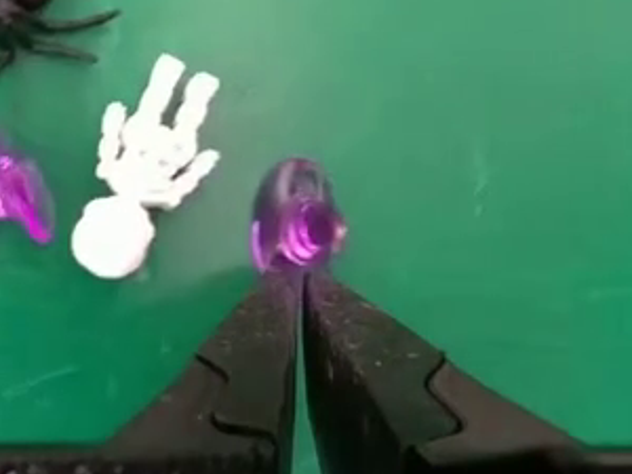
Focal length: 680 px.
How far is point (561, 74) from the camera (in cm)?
13.4
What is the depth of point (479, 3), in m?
0.130
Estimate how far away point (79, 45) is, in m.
0.112
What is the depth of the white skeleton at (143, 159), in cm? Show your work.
True size ~ 3.5 cm
Endpoints: (73, 254), (206, 75)
Apparent size = sqrt((206 - 73)**2 + (254 - 75)**2) = 223 px
Depth = focal length * true size / apparent size = 680 * 3.5 / 223 = 10.7 cm
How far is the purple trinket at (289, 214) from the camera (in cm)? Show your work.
True size ~ 1.5 cm
Endpoints: (253, 214), (340, 214)
Apparent size = 340 - 253 = 87 px
Depth = focal length * true size / apparent size = 680 * 1.5 / 87 = 11.7 cm
